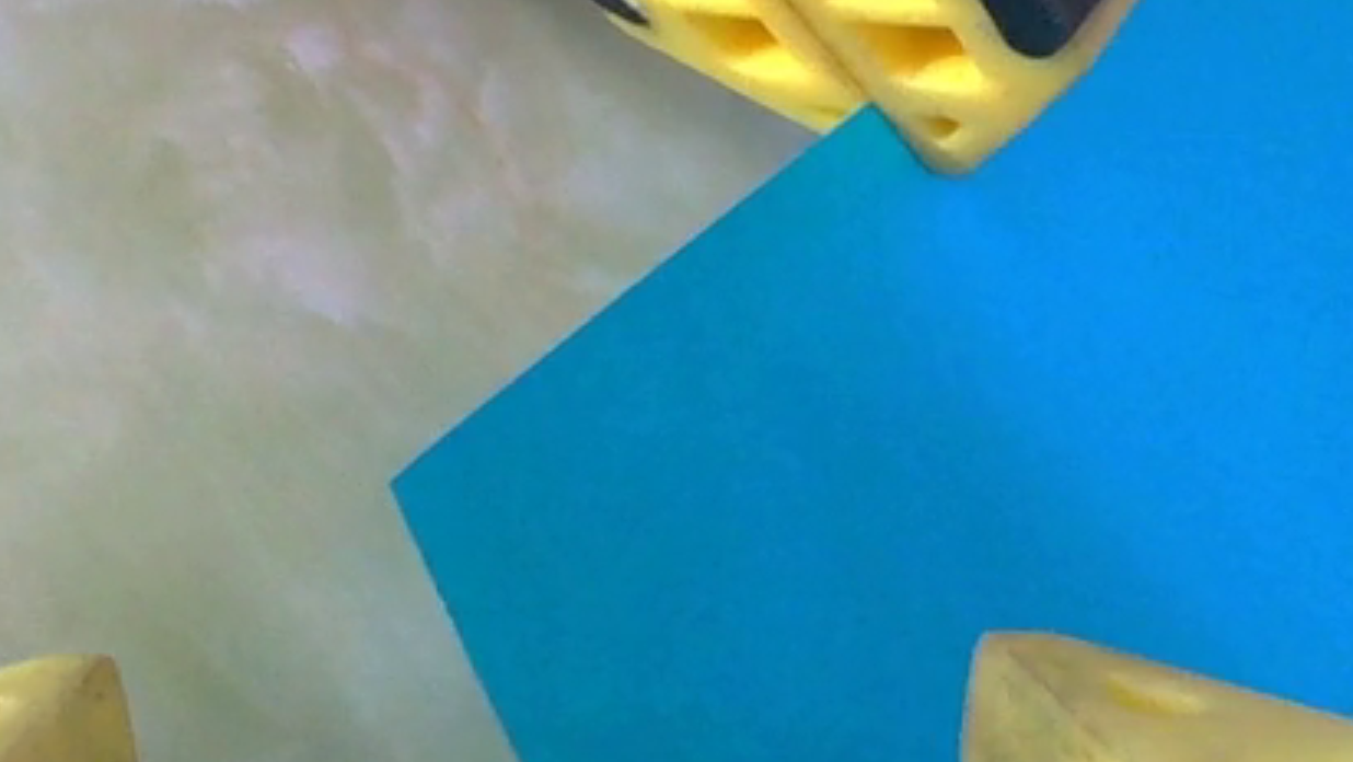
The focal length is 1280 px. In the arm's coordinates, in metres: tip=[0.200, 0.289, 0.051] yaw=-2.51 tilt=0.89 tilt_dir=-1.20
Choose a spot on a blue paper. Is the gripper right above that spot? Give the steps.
Blue paper: pixel (1183, 385)
Spot straight below the gripper: (430, 731)
Gap right in the image ≈ 0.084 m
Gap up in the image ≈ 0.035 m
Image right, in the arm's axes = (cos(yaw), sin(yaw)) = (cos(-2.51), sin(-2.51)) = (-0.807, -0.590)
Image up, in the arm's axes = (-sin(yaw), cos(yaw)) = (0.590, -0.807)
Move = gap right × image right + gap up × image up = 0.084 × (-0.807, -0.590) + 0.035 × (0.590, -0.807) = (-0.047, -0.078) m
Target = tip + move = (0.200, 0.289) + (-0.047, -0.078) = (0.153, 0.211) m
Distance to move = √((-0.047)² + (-0.078)²) = 0.091 m
Lined up (within 0.02 m)? 0.091 ≥ 0.02, so no
